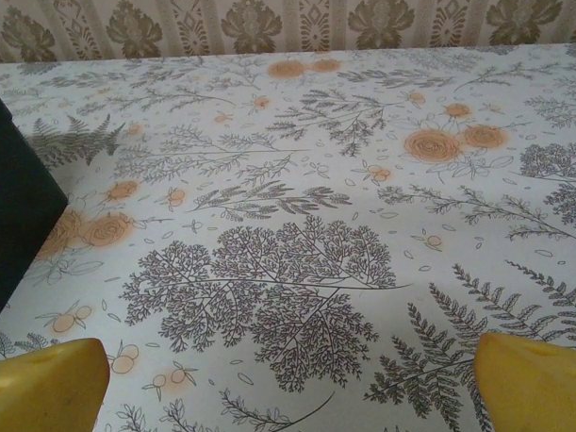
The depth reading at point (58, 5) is 42 cm.
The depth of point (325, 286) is 21 cm.
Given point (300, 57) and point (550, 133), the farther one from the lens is point (300, 57).
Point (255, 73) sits 38 cm from the camera.
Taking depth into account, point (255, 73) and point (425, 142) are 20 cm apart.
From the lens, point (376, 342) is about 18 cm away.
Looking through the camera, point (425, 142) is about 28 cm away.
